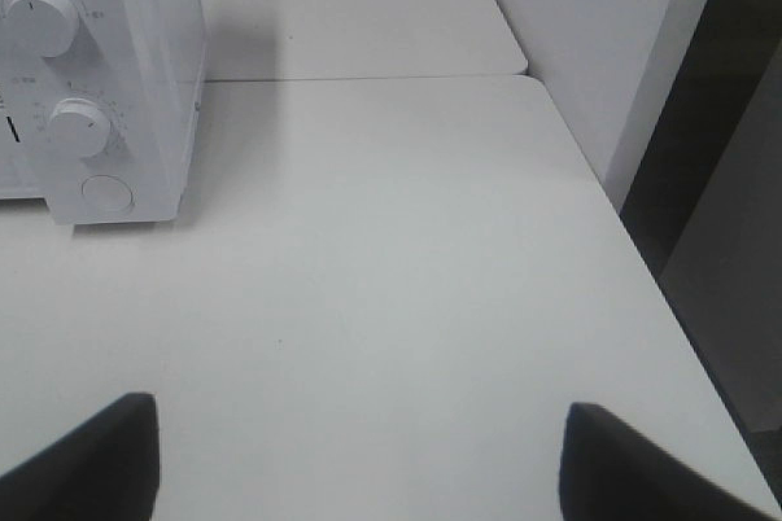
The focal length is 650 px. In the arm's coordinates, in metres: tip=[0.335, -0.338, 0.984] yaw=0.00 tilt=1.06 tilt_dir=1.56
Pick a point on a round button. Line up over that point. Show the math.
Round button: pixel (43, 18)
Going straight down, the gripper lands: below the image
Offset right in the image ≈ -0.179 m
Offset up in the image ≈ 0.303 m
Image right, in the arm's axes = (cos(yaw), sin(yaw)) = (cos(0.00), sin(0.00)) = (1.000, 0.000)
Image up, in the arm's axes = (-sin(yaw), cos(yaw)) = (0.000, 1.000)
Move = offset right · image right + offset up · image up = -0.179 · (1.000, 0.000) + 0.303 · (0.000, 1.000) = (-0.179, 0.303) m
Goal = tip + move = (0.335, -0.338) + (-0.179, 0.303) = (0.156, -0.035) m
Length of the move = √((-0.179)² + 0.303²) = 0.352 m
Lined up to begin with (within 0.02 m)? 0.352 ≥ 0.02, so no
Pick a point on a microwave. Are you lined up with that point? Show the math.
Microwave: pixel (77, 81)
Going straight down, the gripper lands: below the image
Offset right in the image ≈ -0.177 m
Offset up in the image ≈ 0.314 m
Image right, in the arm's axes = (cos(yaw), sin(yaw)) = (cos(0.00), sin(0.00)) = (1.000, 0.000)
Image up, in the arm's axes = (-sin(yaw), cos(yaw)) = (0.000, 1.000)
Move = offset right · image right + offset up · image up = -0.177 · (1.000, 0.000) + 0.314 · (0.000, 1.000) = (-0.177, 0.314) m
Goal = tip + move = (0.335, -0.338) + (-0.177, 0.314) = (0.158, -0.024) m
Length of the move = √((-0.177)² + 0.314²) = 0.360 m
Lined up (within 0.02 m)? 0.360 ≥ 0.02, so no
